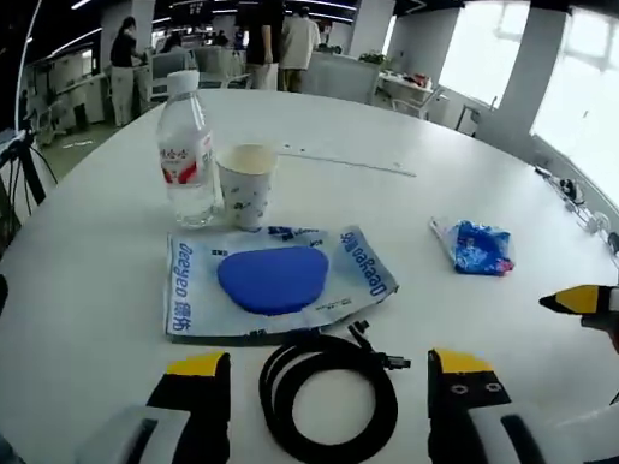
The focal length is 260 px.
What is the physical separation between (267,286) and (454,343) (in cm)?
20.0

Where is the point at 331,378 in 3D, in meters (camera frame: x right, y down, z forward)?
(0.016, 0.118, 0.181)

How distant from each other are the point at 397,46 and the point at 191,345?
21.180ft

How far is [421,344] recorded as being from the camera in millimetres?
211

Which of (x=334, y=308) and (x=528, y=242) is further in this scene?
(x=528, y=242)

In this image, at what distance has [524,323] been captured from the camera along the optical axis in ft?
0.76

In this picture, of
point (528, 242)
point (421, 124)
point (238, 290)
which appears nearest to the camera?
point (238, 290)

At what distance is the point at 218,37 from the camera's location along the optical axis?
7.282 ft

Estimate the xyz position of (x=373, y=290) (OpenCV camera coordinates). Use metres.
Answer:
(0.060, 0.055, 0.231)

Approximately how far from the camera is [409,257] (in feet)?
0.98

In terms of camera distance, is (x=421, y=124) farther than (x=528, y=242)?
Yes

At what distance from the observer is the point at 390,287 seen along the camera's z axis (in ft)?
0.74

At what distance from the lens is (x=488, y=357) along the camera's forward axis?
19.8 cm

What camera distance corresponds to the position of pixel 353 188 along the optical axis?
1.322 feet

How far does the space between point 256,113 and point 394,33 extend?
6.05m

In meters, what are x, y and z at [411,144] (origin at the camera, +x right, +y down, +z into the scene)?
(0.281, -0.247, 0.639)

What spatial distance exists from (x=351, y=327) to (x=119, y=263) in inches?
10.16

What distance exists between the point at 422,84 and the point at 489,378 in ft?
12.47

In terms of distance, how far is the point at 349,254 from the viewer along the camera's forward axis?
10.54 inches

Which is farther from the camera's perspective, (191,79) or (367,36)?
(367,36)

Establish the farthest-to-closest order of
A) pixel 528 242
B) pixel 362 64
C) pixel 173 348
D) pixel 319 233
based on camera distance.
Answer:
pixel 362 64 > pixel 528 242 > pixel 319 233 > pixel 173 348

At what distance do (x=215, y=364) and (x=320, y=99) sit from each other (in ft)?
3.17

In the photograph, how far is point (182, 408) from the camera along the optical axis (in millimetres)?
62
